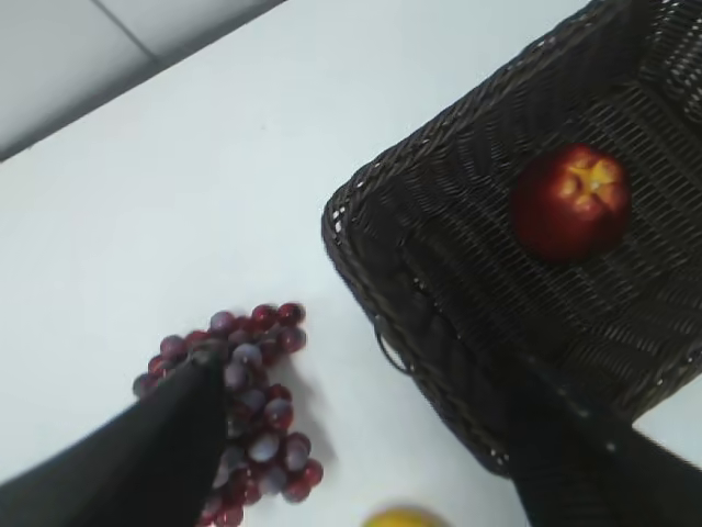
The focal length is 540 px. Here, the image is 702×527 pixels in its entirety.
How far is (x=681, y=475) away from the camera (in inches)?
2.87

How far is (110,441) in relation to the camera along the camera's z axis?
8.1 cm

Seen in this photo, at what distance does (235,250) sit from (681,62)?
13.46 inches

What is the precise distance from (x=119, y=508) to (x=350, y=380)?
12.90 inches

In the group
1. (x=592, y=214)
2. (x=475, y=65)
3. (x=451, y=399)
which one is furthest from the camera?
(x=475, y=65)

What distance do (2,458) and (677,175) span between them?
54.1 cm

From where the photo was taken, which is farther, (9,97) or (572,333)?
(9,97)

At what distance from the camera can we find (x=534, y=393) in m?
0.100

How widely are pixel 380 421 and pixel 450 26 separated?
303mm

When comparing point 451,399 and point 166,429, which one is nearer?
point 166,429

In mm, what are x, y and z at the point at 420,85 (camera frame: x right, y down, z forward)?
(51, -126, 416)

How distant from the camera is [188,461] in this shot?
0.097 m

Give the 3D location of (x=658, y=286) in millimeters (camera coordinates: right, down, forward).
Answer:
(210, 26, 375)

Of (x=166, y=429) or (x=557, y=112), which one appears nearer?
(x=166, y=429)

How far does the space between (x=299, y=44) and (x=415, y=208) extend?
170 millimetres

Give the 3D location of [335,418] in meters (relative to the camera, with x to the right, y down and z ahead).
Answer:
(-0.014, 0.123, 0.389)

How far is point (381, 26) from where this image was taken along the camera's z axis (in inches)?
16.79

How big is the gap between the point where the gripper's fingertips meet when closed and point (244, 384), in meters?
0.240

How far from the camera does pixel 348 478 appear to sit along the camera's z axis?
1.258 feet

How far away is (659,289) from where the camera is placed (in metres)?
0.370

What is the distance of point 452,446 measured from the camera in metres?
0.379

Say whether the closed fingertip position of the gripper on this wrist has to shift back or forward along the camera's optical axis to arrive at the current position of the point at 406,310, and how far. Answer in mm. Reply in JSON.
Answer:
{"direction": "forward", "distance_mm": 211}

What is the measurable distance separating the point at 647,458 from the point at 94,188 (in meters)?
0.439

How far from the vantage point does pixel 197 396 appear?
101mm

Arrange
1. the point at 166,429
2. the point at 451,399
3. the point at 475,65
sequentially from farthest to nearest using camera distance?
the point at 475,65
the point at 451,399
the point at 166,429

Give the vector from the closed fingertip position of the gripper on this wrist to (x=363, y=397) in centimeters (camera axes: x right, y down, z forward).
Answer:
(0.4, 7.5, 26.9)

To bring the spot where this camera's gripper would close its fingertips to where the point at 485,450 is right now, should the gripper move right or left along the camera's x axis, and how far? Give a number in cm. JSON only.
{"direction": "right", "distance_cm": 6.5}
